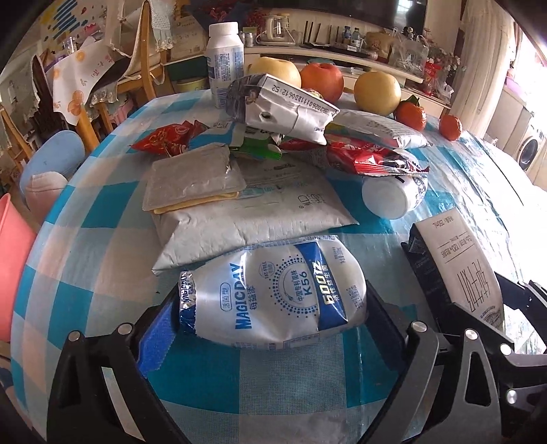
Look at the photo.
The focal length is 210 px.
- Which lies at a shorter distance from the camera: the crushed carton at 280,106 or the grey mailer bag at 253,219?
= crushed carton
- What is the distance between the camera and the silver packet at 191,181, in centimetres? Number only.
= 11.8
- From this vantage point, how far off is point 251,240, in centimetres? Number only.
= 11.6
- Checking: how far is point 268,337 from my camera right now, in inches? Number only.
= 3.2
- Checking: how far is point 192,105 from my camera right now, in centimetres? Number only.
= 28.3
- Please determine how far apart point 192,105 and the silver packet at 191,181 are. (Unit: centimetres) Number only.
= 25.1
